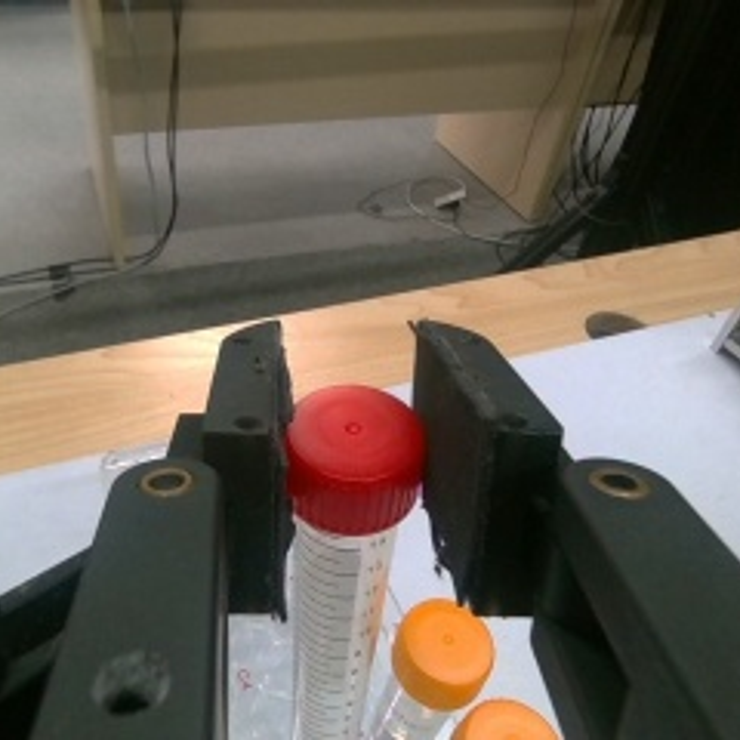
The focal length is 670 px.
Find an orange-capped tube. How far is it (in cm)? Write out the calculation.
Position in the image: (442, 655)
Edge pixels: (391, 663), (480, 688)
Size in pixels = sqrt((480 - 391)^2 + (688 - 663)^2) = 92 px
Actual size: about 1.9 cm
Distance = focal length * actual size / size in pixels = 670 * 1.9 / 92 = 13.8 cm
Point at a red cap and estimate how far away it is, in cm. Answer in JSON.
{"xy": [356, 439], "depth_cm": 9.7}
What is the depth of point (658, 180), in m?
1.382
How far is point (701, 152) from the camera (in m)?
1.305
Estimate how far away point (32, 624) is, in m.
0.067
